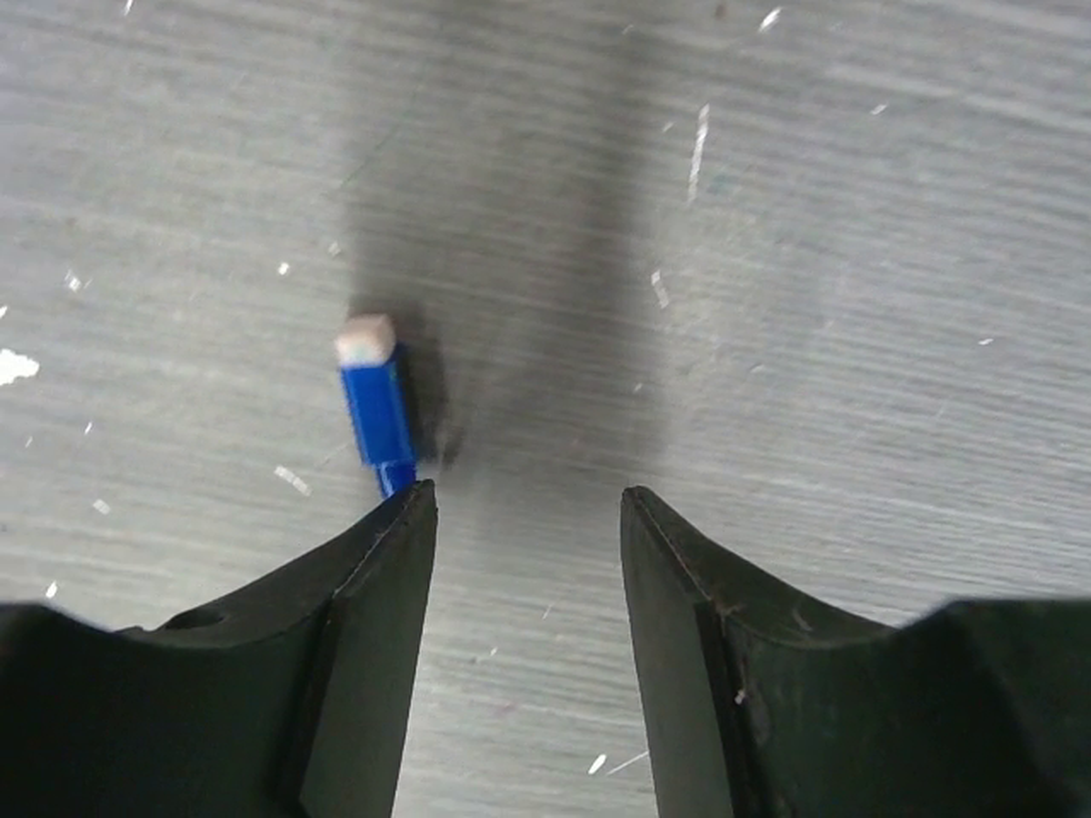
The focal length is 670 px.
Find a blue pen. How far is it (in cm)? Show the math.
Pixel: (365, 341)
Opposite edges: (350, 410), (402, 401)
Size in pixels = sqrt((402 - 350)^2 + (410 - 401)^2) = 53 px
Physical size: about 1.1 cm
Distance = focal length * physical size / size in pixels = 670 * 1.1 / 53 = 13.9 cm
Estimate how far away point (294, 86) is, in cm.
12.3
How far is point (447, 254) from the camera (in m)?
0.136
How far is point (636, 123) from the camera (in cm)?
12.6
